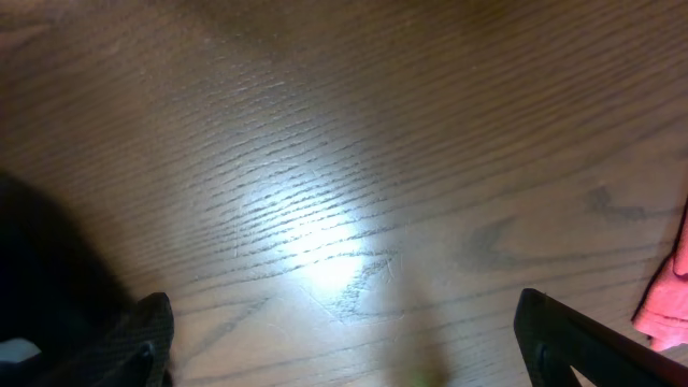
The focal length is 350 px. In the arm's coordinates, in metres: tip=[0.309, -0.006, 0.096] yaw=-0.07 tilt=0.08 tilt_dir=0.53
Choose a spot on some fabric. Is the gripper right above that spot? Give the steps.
Fabric: pixel (660, 321)
Where the gripper would land: (328, 182)
Offset right in the picture ~ 0.231 m
Offset up in the picture ~ -0.107 m
Picture right, in the arm's axes = (cos(yaw), sin(yaw)) = (cos(-0.07), sin(-0.07)) = (0.998, -0.070)
Picture up, in the arm's axes = (-sin(yaw), cos(yaw)) = (0.070, 0.998)
Move = offset right * picture right + offset up * picture up = 0.231 * (0.998, -0.070) + (-0.107) * (0.070, 0.998) = (0.223, -0.123) m
Goal = tip + move = (0.309, -0.006) + (0.223, -0.123) = (0.532, -0.129) m
Length of the move = sqrt(0.223**2 + (-0.123)**2) = 0.255 m
Lined up (within 0.02 m)? 0.255 >= 0.02, so no
